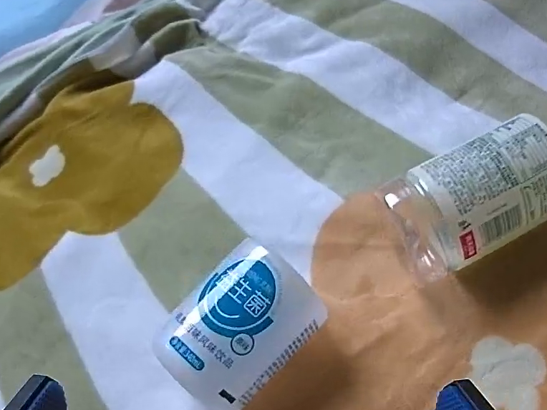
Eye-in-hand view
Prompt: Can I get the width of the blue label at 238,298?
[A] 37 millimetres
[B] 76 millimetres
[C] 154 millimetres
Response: A

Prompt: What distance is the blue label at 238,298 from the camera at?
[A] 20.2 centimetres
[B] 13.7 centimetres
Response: A

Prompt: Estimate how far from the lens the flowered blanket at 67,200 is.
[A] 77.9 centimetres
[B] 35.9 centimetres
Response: B

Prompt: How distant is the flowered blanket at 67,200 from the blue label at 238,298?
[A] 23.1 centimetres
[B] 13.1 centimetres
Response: A

